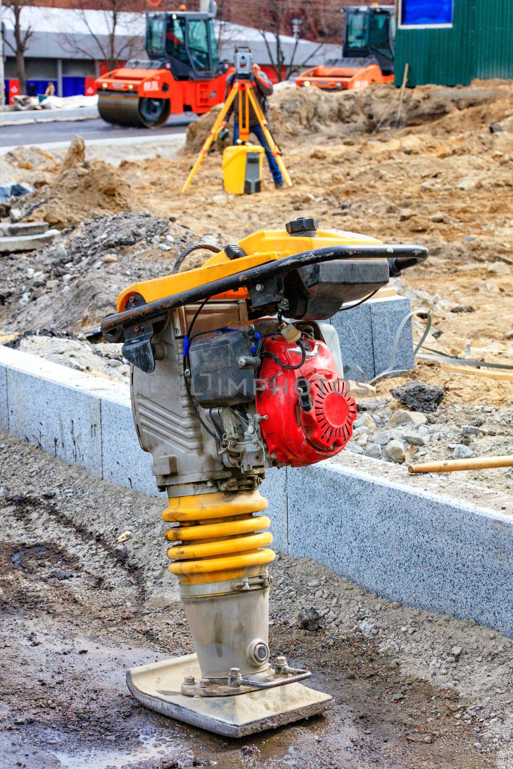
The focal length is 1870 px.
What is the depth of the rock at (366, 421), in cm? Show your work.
Opposite edges: (353, 424), (376, 424)
True size ≈ 12.3 cm
Size in the image = 376 - 353 = 23 px
Depth = focal length · true size / size in the image = 1870 · 12.3 / 23 = 1000.0 cm
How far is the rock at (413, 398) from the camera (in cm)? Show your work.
Opposite edges: (390, 389), (439, 403)
True size ≈ 29.5 cm
Size in the image = √((439 - 390)² + (403 - 389)²) = 51 px
Depth = focal length · true size / size in the image = 1870 · 29.5 / 51 = 1081.7 cm
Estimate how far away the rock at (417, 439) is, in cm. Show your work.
Opposite edges: (403, 434), (428, 441)
True size ≈ 12.9 cm
Size in the image = √((428 - 403)² + (441 - 434)²) = 26 px
Depth = focal length · true size / size in the image = 1870 · 12.9 / 26 = 927.8 cm
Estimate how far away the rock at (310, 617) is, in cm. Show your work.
Opposite edges: (311, 607), (310, 631)
True size ≈ 9.2 cm
Size in the image = √((311 - 310)² + (631 - 607)²) = 24 px
Depth = focal length · true size / size in the image = 1870 · 9.2 / 24 = 716.8 cm
